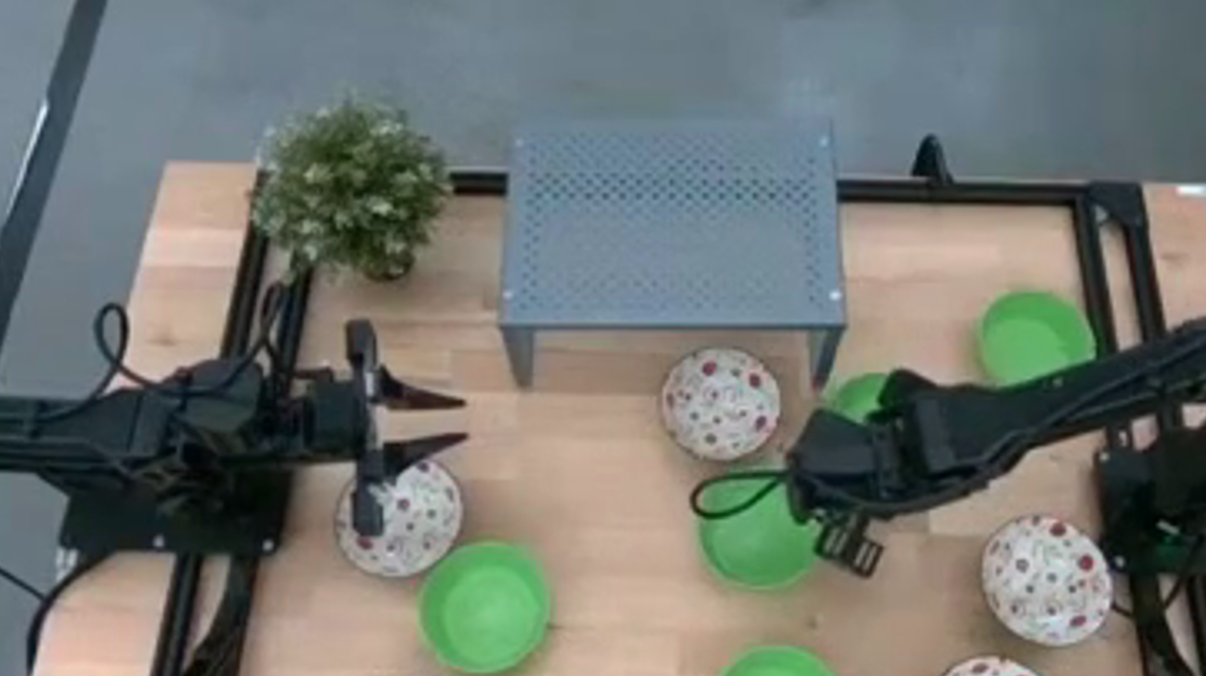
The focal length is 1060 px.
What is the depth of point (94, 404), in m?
0.874
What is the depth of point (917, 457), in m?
0.777
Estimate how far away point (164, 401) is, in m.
0.802
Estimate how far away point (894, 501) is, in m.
0.794
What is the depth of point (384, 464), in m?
0.879
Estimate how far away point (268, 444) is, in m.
0.875
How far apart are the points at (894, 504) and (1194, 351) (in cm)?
23.4
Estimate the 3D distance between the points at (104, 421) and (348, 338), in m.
0.204
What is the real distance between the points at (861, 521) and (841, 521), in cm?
2.1
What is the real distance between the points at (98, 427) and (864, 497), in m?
0.621
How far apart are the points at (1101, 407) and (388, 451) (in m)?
0.555
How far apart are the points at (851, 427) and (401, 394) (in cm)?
38.7
